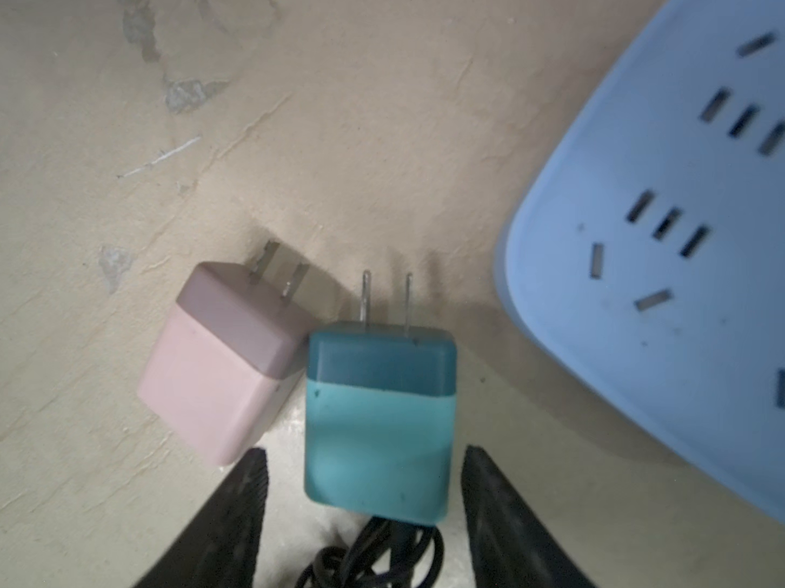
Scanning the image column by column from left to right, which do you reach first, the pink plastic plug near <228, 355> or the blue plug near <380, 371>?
the pink plastic plug

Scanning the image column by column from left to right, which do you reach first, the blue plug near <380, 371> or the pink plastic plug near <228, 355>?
the pink plastic plug

